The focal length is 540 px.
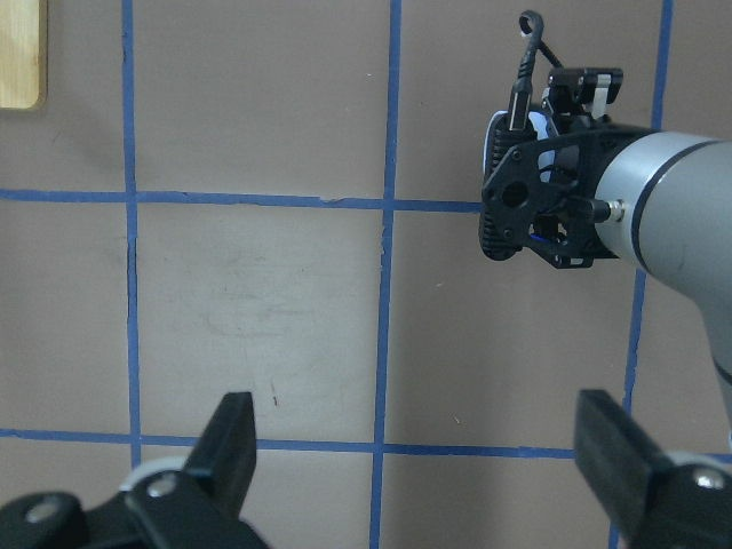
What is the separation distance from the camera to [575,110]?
0.36 meters

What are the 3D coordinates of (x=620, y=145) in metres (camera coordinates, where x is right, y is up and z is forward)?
(0.134, 0.069, 0.291)

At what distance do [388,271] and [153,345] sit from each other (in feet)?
0.78

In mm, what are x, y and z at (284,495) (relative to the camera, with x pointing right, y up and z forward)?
(-91, -223, 534)

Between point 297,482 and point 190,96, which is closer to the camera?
point 190,96

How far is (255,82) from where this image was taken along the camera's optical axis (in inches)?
18.95

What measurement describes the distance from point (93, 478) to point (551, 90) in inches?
21.55

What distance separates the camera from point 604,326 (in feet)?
1.67

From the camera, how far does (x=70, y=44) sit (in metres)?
0.48

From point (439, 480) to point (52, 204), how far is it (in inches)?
17.93

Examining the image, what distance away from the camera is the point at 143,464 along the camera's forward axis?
530mm

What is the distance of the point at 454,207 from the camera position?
49.5 centimetres

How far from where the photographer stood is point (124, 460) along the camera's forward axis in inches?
20.89

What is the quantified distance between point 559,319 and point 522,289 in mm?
47

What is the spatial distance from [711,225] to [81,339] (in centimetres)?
52.1

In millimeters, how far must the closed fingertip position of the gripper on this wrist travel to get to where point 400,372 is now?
362

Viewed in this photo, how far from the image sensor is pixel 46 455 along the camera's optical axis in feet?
1.74

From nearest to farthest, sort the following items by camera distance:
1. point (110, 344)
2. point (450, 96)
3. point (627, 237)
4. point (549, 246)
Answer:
1. point (627, 237)
2. point (549, 246)
3. point (450, 96)
4. point (110, 344)

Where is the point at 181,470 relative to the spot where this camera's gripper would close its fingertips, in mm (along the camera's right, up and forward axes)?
(-50, -1, -52)

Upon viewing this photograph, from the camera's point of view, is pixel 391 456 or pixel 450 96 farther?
pixel 391 456

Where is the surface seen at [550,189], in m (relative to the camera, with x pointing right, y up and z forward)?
(0.102, 0.048, 0.311)

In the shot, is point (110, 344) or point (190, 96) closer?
point (190, 96)

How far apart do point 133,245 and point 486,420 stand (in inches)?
14.82

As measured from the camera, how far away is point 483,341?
1.677ft

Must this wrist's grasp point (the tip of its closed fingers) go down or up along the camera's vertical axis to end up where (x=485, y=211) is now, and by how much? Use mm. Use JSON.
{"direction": "up", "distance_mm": 76}

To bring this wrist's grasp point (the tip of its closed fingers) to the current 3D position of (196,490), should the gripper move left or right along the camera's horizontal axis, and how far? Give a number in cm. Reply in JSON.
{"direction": "left", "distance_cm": 4.5}

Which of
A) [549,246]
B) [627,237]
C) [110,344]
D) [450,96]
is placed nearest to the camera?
[627,237]
